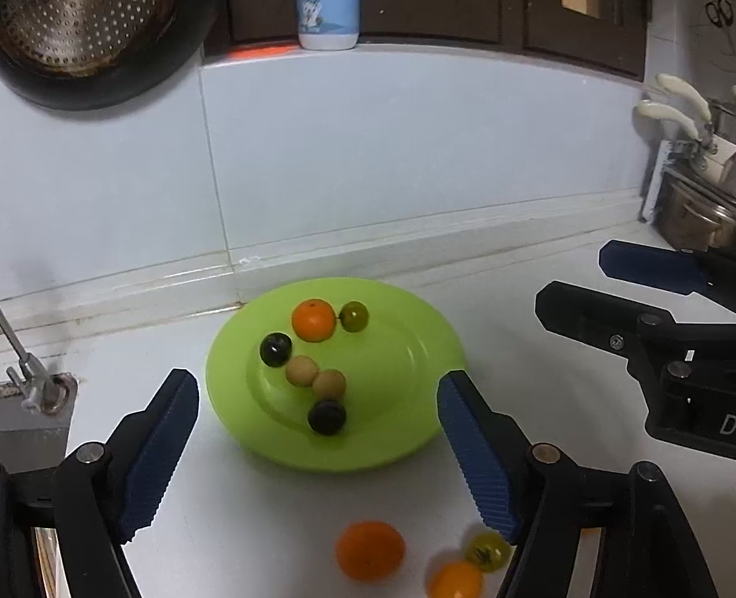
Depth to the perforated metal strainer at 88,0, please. Roughly 16.0 centimeters
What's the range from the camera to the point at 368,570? Roughly 18.3 centimeters
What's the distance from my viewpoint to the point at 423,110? Roughly 36.5 centimeters
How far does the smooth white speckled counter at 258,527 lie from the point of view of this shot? Roughly 22.3 centimeters
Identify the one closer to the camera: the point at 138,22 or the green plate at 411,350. The point at 138,22
